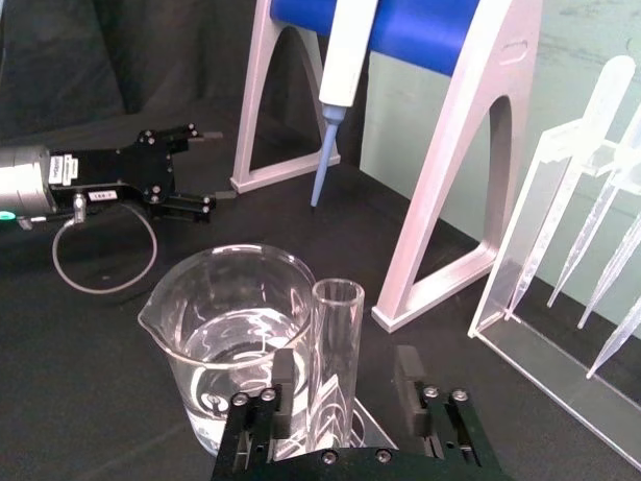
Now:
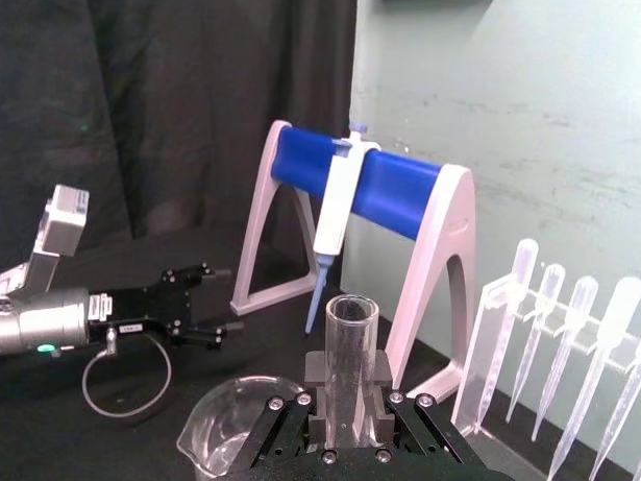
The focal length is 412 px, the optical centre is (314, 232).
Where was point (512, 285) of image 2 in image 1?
[584, 130]
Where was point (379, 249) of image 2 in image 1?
[404, 130]
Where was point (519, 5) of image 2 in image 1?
out of view
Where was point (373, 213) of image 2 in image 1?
[397, 45]
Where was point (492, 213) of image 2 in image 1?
[543, 78]
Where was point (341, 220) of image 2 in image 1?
[355, 58]
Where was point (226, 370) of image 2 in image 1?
hidden
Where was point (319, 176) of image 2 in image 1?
[327, 6]
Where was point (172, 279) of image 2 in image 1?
[151, 140]
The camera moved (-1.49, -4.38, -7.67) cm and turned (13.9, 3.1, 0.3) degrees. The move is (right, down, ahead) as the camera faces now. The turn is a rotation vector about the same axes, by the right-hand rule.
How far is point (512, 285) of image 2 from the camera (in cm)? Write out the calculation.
In image 1: (584, 130)
Lens distortion: small
With the camera's turn undone = (584, 130) rotated by (-13.9, -3.1, -0.3) degrees = (546, 232)
Shift in y = 232 - 285 = -53 px
Pixels from centre = 232 - 232 = 0 px
Depth = (focal length * move down - pixels from centre * move ahead) / shift = (412 * (-4.38) - 0 * (-7.67)) / (-53) = (-1804.56 - 0) / (-53) = -1804.56 / (-53) = 34.0 cm
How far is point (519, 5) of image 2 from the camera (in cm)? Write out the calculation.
In image 1: out of view, so can't triangulate
Depth ~ 63.2 cm
